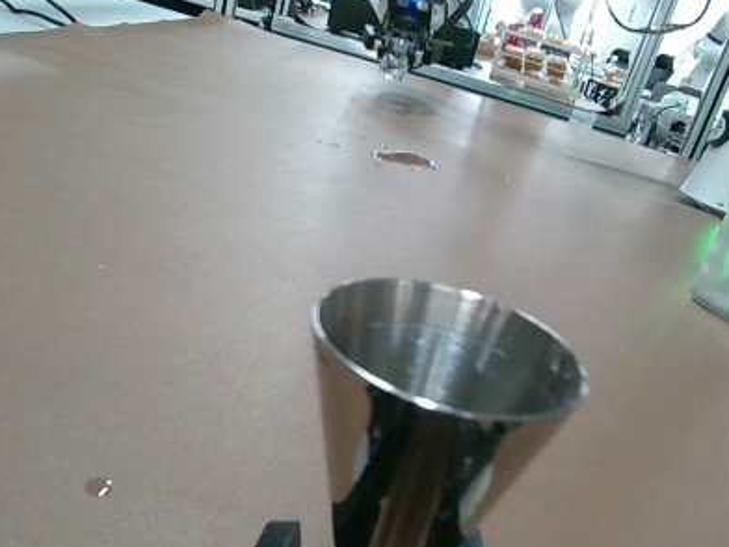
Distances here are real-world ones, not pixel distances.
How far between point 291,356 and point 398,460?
0.23 meters

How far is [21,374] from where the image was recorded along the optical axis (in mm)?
283

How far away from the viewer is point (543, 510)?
28.4 cm

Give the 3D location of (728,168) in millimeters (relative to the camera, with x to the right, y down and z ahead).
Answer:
(556, -161, 1070)

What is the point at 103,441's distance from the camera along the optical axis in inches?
10.18

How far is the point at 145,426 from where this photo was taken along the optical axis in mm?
272

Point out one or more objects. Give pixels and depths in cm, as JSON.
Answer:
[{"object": "jigger", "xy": [437, 419], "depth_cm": 11.3}]

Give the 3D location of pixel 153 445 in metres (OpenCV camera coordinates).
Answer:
(-0.076, 0.063, 0.264)

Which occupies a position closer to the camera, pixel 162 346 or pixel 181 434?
pixel 181 434

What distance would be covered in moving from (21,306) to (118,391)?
7.7 cm

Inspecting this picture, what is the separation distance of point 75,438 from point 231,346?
9.9 cm

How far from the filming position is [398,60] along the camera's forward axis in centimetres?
128.8

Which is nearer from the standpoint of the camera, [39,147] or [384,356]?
[384,356]

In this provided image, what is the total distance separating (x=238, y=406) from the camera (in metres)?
0.30

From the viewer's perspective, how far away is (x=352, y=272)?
47.4 centimetres

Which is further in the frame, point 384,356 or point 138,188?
point 138,188

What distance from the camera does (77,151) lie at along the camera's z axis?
0.55m

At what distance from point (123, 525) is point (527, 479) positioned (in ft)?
0.54
